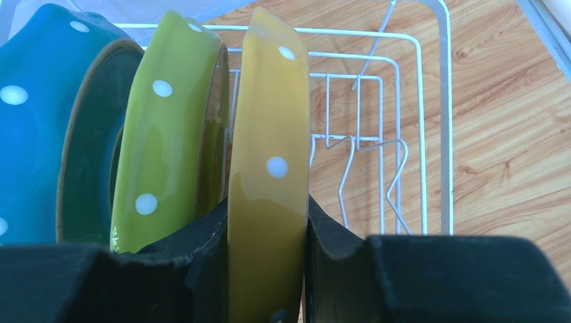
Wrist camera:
The distance from the camera to the blue plate located at 47,128 is 4 in.
Measured from the camera, point 413,19 is 12 in away.
Measured from the camera, point 322,16 is 13 in away.
The depth of point 518,80 is 12 in.
Point 200,54 is at a depth of 5 in.
In the real scene, the blue plate located at 47,128 and point 252,133 are separated by 3 in, point to point.
Measured from the camera, point 252,133 is 3 in away.
